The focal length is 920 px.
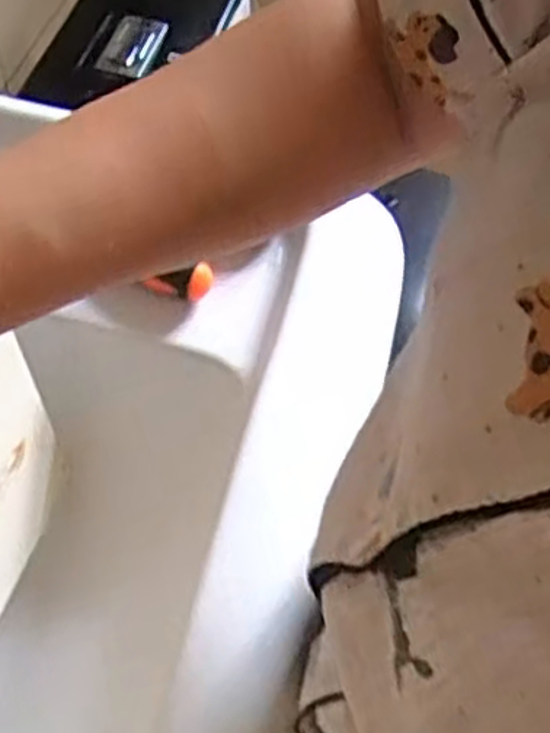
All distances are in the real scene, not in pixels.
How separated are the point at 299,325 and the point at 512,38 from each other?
10.90 inches

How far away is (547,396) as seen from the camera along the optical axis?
0.794 ft

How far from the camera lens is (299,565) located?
0.466 metres

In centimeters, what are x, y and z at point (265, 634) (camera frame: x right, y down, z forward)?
(-0.5, 11.8, 45.7)

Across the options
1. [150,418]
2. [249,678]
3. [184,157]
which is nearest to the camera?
[184,157]

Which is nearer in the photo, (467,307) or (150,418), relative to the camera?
(467,307)

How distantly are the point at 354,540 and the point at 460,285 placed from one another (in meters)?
0.080

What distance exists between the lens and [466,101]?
0.319m

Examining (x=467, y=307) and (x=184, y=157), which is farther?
(x=184, y=157)

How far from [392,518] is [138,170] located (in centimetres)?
13.5

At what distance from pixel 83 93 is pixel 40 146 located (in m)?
0.528

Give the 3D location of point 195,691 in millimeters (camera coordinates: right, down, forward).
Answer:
(-36, 139, 447)

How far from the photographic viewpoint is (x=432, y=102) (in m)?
0.329

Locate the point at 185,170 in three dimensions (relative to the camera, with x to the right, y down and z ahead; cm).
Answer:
(-3.1, -6.7, 30.8)

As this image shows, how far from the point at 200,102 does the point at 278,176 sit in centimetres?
3.9

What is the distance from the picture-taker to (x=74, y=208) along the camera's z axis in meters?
0.289

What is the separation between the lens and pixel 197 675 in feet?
1.470

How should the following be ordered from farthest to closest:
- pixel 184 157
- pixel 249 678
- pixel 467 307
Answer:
pixel 249 678
pixel 184 157
pixel 467 307

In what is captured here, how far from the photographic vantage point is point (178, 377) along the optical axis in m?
0.555

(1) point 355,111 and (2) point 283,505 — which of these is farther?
(2) point 283,505

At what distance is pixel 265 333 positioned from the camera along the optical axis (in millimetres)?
544

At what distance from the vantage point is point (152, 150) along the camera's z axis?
0.996ft

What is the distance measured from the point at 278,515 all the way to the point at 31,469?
0.508ft
